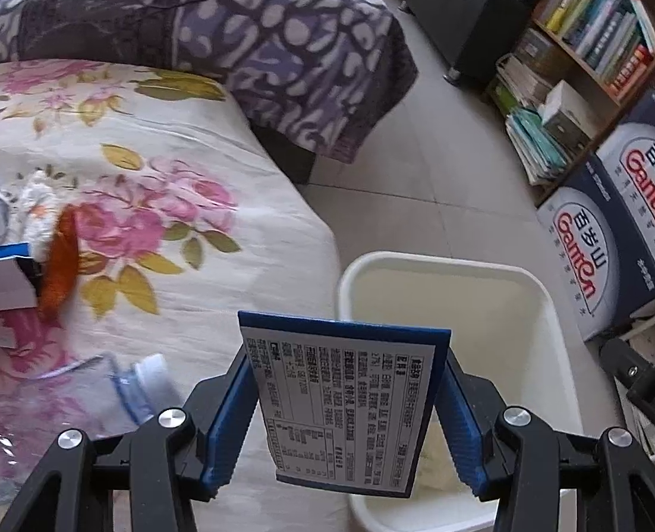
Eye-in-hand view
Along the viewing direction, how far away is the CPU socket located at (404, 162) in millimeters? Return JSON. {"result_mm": null}
Relative to the camera, is the spot at pixel (282, 220) farther off than the orange-brown wrapper? Return JSON. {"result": true}
How far is the spot at pixel (377, 198) away from the spot at pixel (379, 365) in millimeters? Return JSON. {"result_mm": 633}
Can the camera see the white bin right now? Return JSON. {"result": true}
For this photo, is the small flat carton located at (346, 408) or the spot at pixel (86, 411) closer to the camera? Return JSON. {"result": "small flat carton located at (346, 408)"}
